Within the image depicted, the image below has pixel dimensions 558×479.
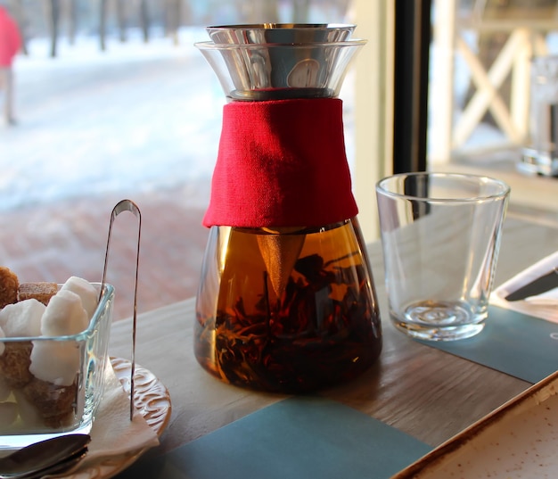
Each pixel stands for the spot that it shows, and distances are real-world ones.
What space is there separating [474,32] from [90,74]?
3.99 feet

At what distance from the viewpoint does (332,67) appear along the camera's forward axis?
1.38ft

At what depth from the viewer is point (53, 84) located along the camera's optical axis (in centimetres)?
220

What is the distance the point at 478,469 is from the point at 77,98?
2.23m

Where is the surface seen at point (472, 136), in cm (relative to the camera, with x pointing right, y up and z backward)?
(56, 30, -195)

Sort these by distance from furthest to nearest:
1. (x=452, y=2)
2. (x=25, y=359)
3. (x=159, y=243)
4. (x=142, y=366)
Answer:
1. (x=159, y=243)
2. (x=452, y=2)
3. (x=142, y=366)
4. (x=25, y=359)

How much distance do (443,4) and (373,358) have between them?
153 cm

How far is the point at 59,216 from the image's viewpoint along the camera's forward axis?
2.41 metres

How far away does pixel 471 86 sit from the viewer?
6.70 ft

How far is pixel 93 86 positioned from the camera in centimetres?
233

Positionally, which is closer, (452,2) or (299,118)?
(299,118)

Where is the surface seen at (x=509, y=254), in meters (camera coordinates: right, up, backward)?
(0.24, -0.02, -0.71)

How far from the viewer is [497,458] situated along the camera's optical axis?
1.21 ft

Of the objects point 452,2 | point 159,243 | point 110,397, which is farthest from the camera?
point 159,243

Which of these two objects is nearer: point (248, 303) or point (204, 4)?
point (248, 303)

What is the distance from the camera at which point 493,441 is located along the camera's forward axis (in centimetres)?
38

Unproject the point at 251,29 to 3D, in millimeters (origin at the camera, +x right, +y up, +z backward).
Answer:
(-16, 122, -395)

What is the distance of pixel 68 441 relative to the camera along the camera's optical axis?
0.35m

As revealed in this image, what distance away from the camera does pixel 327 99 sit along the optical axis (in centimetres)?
43

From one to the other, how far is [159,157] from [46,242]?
601mm

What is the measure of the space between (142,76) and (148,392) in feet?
7.02

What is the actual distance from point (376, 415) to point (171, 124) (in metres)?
2.35

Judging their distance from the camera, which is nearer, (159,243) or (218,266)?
(218,266)
